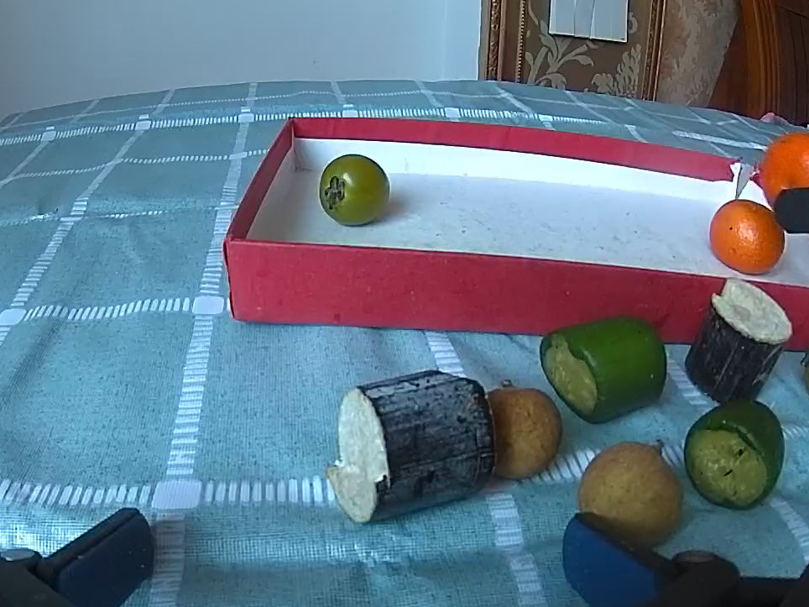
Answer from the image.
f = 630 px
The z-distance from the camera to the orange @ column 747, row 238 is 27.6 cm.
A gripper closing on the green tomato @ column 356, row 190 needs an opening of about 3.4 cm.
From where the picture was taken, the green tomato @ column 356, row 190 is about 28.8 cm away.
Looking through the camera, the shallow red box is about 31.2 cm away.
